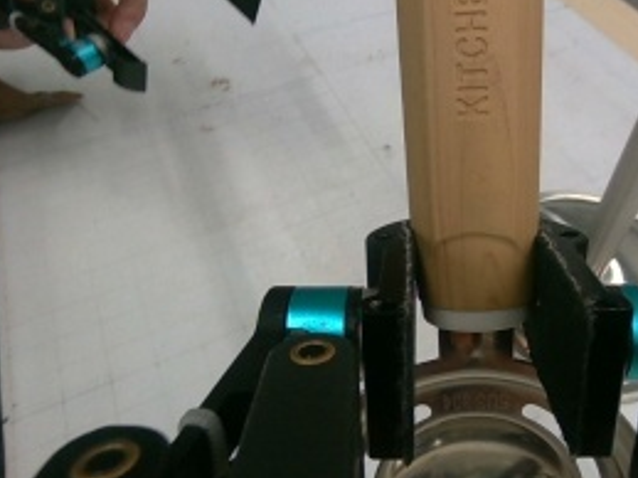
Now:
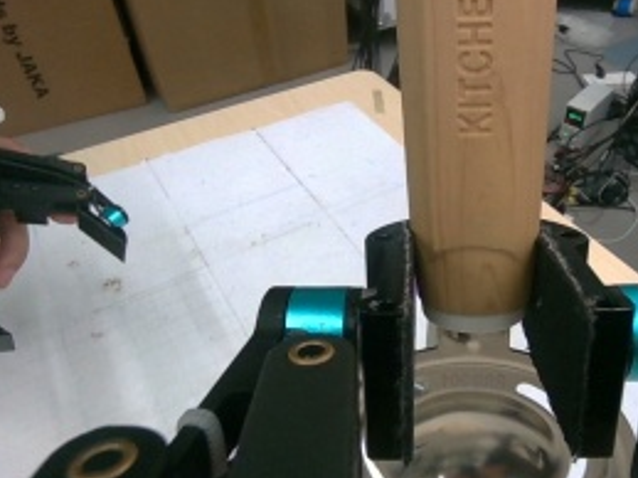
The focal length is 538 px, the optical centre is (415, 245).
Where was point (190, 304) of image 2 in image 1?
[305, 109]
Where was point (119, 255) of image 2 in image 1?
[249, 14]
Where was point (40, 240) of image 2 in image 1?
[142, 36]
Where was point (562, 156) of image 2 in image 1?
out of view
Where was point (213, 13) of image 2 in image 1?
out of view
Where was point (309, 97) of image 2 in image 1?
out of view
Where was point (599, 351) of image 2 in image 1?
on the gripper
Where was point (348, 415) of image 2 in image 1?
on the gripper
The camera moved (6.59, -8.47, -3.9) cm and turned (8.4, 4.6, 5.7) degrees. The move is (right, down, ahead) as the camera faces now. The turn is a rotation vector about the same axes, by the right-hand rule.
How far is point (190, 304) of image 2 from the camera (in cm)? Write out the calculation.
Match in image 1: (305, 109)
Lens distortion: small
With the camera's turn undone = (305, 109) rotated by (-8.4, -4.6, -5.7) degrees = (253, 202)
Disparity in y = 202 - 304 = -102 px
Pixels from centre = 202 - 245 = -43 px
Depth = (focal length * move down - pixels from centre * move ahead) / disparity = (538 * (-8.47) - (-43) * (-3.9)) / (-102) = (-4556.86 - 167.7) / (-102) = -4724.56 / (-102) = 46.3 cm
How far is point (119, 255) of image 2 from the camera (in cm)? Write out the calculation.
Match in image 1: (249, 14)
Lens distortion: small
With the camera's turn undone = (249, 14) rotated by (-8.4, -4.6, -5.7) degrees = (192, 116)
Disparity in y = 116 - 255 = -139 px
Pixels from centre = 116 - 245 = -129 px
Depth = (focal length * move down - pixels from centre * move ahead) / disparity = (538 * (-8.47) - (-129) * (-3.9)) / (-139) = (-4556.86 - 503.1) / (-139) = -5059.96 / (-139) = 36.4 cm
